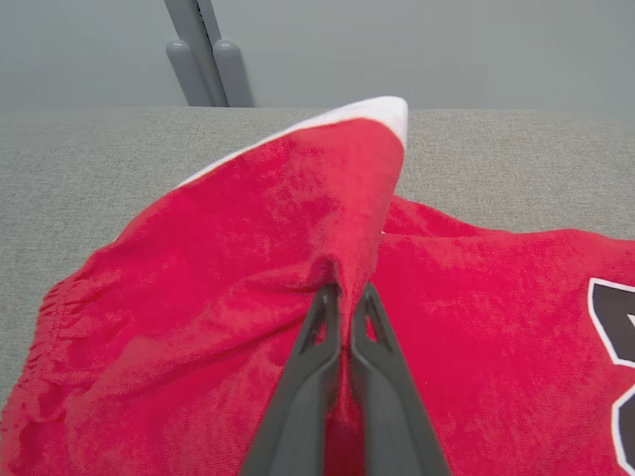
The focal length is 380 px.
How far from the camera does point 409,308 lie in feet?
0.541

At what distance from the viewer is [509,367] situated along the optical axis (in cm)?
14.8

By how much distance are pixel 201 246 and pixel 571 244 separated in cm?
17.2

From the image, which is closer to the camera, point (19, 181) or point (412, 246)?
point (412, 246)

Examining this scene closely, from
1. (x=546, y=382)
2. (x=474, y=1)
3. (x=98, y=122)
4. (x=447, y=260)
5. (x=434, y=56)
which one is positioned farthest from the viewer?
(x=434, y=56)

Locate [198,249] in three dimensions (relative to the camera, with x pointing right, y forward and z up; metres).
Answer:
(-0.046, 0.149, -0.005)

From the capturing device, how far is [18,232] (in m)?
0.249

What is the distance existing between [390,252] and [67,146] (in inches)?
10.53

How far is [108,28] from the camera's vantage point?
0.595 m

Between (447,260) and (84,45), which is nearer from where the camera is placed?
(447,260)

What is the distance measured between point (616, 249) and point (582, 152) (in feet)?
0.446

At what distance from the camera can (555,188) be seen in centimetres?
25.7

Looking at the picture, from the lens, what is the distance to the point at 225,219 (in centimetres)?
14.1

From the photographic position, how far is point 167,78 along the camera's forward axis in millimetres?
662

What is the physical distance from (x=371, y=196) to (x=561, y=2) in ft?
1.897

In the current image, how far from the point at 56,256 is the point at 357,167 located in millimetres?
211

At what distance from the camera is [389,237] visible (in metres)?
0.185

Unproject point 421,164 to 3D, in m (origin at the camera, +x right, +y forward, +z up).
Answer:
(0.074, 0.273, 0.052)

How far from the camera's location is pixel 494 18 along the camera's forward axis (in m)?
0.528

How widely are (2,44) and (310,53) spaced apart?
49.1 centimetres

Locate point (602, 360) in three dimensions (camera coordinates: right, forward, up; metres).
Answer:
(0.119, 0.149, -0.051)

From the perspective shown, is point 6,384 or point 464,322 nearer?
point 464,322

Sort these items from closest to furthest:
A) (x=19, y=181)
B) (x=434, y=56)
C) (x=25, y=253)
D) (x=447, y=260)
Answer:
(x=447, y=260), (x=25, y=253), (x=19, y=181), (x=434, y=56)
